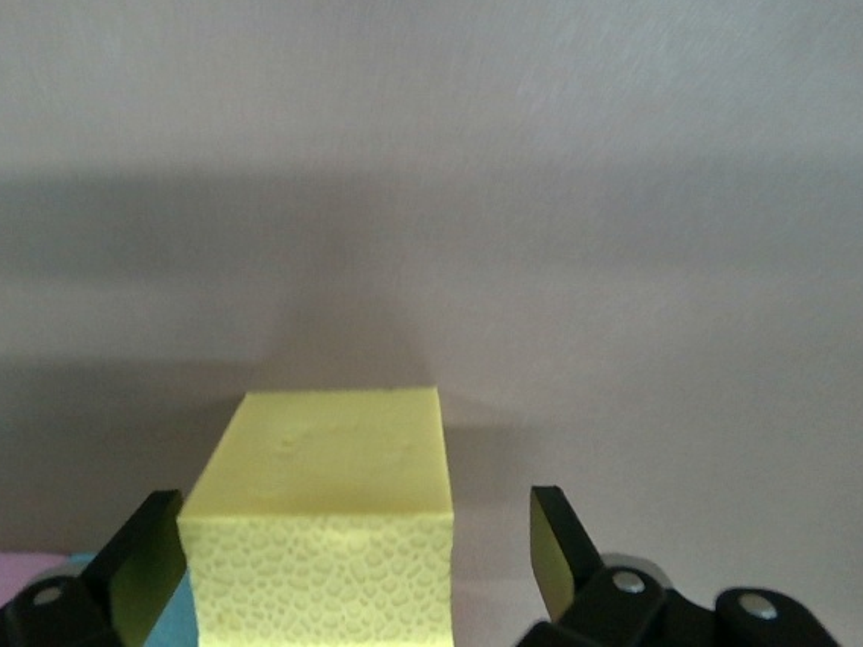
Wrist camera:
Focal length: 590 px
What's the horizontal offset of the yellow block at pixel (x=325, y=512) from the tool tip in this view?
0.4 cm to the left
